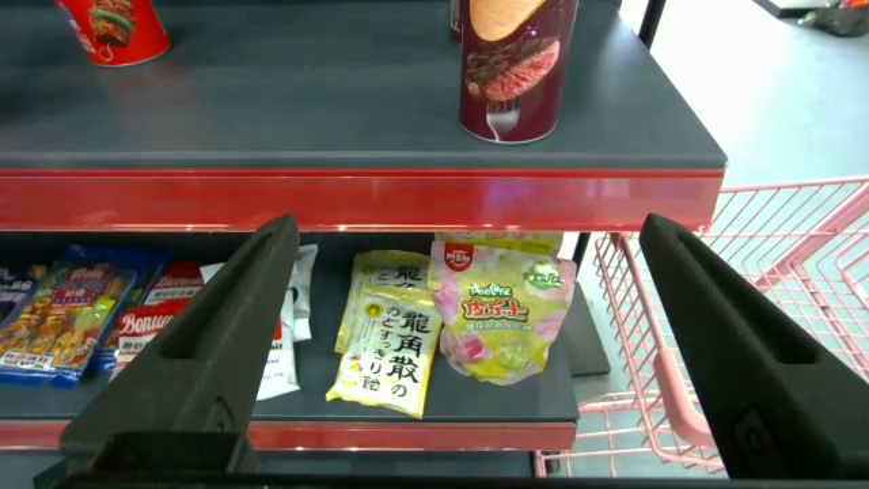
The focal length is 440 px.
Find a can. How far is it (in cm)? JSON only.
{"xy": [518, 31], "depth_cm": 23.3}
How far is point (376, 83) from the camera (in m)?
0.34
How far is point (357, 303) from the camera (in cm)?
66.7
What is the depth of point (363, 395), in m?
0.58
